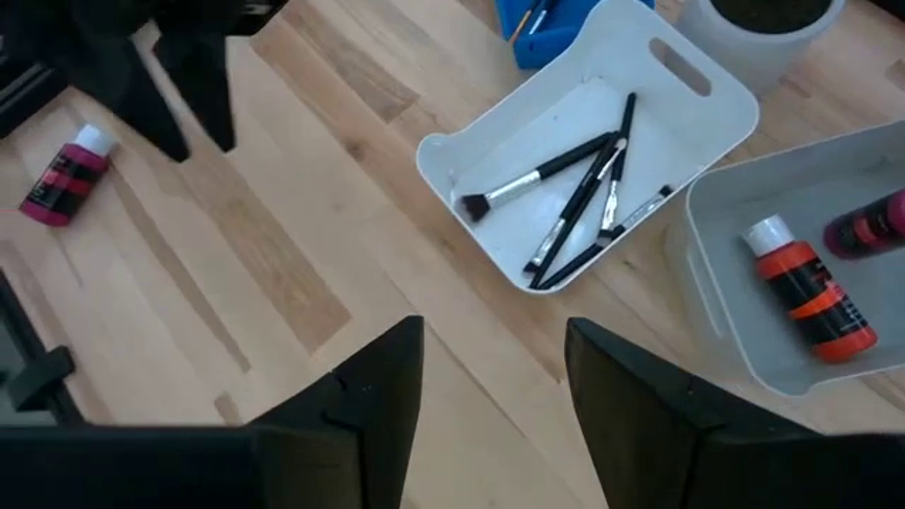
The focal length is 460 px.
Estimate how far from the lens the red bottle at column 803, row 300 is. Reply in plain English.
The camera is 30 cm from the red bottle at column 803, row 300.
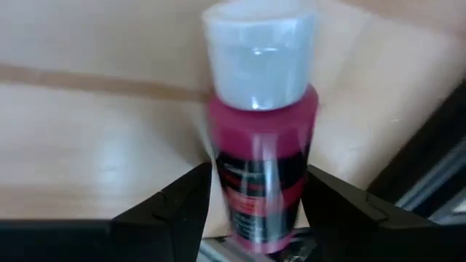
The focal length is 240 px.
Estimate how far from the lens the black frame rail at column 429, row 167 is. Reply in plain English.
The camera is 13 cm from the black frame rail at column 429, row 167.
